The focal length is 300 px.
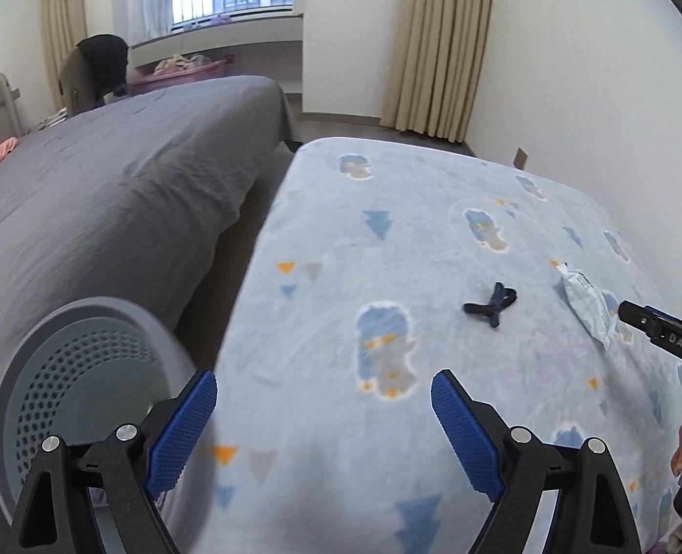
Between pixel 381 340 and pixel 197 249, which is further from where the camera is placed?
pixel 197 249

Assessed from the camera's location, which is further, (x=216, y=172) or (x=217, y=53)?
(x=217, y=53)

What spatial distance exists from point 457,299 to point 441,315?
0.095 feet

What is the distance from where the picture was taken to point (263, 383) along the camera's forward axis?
202 mm

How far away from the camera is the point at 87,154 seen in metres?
0.448

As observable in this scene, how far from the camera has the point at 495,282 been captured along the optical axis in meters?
0.292

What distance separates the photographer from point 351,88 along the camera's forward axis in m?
1.624

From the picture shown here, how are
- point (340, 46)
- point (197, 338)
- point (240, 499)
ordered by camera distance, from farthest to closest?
point (340, 46)
point (197, 338)
point (240, 499)

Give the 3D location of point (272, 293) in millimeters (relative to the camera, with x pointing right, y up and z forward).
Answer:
(-60, -15, 259)

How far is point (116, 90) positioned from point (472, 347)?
82.11 inches

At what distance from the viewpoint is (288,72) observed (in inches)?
77.82

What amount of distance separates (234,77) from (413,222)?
92.2 centimetres

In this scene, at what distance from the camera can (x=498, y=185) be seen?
454 mm

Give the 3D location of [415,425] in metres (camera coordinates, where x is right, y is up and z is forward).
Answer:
(0.054, -0.104, 0.190)

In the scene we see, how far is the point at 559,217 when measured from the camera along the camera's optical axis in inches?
16.33

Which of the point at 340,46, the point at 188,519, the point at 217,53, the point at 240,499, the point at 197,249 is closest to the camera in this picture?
the point at 188,519

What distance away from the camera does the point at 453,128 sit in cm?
159.9

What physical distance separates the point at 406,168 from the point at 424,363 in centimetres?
32.9

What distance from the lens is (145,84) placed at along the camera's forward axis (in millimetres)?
1484

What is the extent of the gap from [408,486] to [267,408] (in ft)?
0.366

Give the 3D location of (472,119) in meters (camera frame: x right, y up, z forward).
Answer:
(0.805, 0.959, 1.523)

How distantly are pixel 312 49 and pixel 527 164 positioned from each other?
54.29 inches

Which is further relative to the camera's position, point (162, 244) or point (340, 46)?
point (340, 46)
